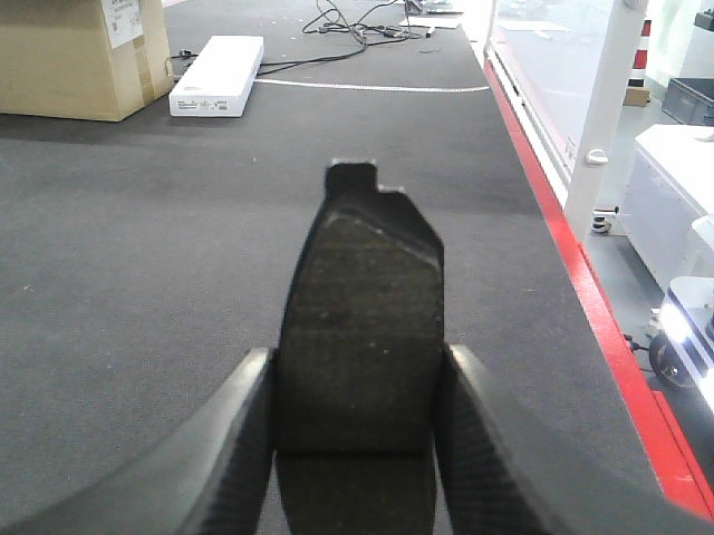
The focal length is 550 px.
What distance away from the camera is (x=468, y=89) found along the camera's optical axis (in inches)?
50.37

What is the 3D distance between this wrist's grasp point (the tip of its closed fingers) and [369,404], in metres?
0.005

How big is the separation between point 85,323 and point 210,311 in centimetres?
11.9

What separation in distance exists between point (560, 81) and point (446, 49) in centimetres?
83.6

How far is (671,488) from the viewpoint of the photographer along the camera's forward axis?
40.1 cm

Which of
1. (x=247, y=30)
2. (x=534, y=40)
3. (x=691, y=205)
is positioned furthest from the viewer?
(x=247, y=30)

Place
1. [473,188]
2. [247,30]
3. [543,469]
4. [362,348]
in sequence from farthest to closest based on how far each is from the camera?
1. [247,30]
2. [473,188]
3. [362,348]
4. [543,469]

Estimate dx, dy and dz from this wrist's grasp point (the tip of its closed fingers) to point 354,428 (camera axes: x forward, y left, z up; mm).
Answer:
(7, 0, -11)

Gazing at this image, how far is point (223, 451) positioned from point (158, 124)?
42.16 inches

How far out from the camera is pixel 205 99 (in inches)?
42.51

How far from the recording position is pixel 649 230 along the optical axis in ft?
6.40

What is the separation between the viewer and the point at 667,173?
5.819 feet

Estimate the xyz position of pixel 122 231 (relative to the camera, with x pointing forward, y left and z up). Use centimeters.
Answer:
(70.9, 29.7, 2.5)

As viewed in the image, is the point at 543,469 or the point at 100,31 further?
the point at 100,31

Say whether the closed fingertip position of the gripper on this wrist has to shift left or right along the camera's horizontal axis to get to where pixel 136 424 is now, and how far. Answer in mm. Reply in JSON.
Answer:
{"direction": "left", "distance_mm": 174}

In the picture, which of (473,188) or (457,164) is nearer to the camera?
(473,188)

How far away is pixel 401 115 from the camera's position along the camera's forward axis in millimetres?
1127

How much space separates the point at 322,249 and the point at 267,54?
1.57 m

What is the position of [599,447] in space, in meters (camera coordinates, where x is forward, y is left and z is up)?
(0.430, -0.189, -0.152)

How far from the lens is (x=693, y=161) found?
71.42 inches

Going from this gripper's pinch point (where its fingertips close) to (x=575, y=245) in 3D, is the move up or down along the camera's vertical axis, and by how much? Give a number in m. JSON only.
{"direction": "up", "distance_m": 0.036}

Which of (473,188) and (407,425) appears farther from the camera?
(473,188)

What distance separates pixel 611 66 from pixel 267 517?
627 mm

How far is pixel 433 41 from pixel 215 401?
1.83 meters

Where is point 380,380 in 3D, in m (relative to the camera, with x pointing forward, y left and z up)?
(0.119, -0.006, -0.028)

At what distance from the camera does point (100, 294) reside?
59.2 centimetres

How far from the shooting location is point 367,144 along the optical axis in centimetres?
98.9
